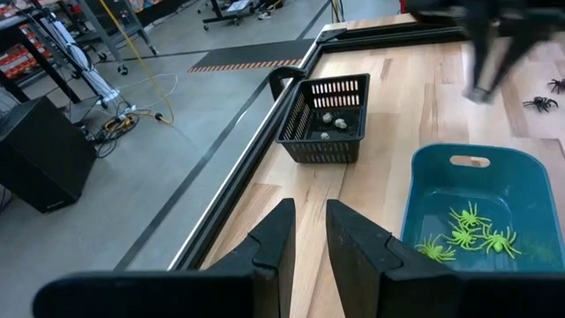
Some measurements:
> To push the lime green spider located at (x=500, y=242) off the farther of the photo's left and right edges, which side of it do I poke, left or right?
right
> To push the lime green spider off the nearer of the photo's left and right edges, which side of it do I poke, right or left?
left
